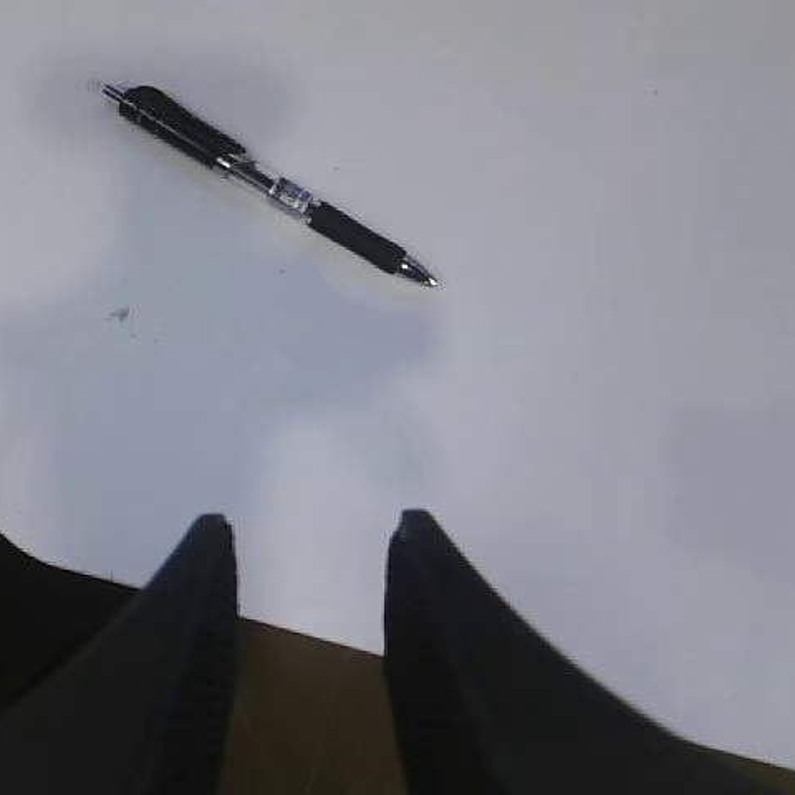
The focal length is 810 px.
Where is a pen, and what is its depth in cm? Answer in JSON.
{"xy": [144, 106], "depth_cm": 30.9}
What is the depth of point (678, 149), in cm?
33.2
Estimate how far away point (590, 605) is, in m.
0.315
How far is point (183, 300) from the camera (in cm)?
31.4
